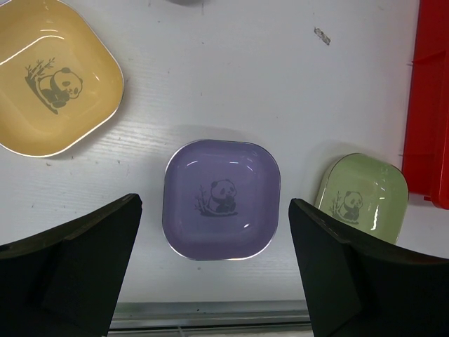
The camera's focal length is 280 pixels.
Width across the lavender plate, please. 145 mm
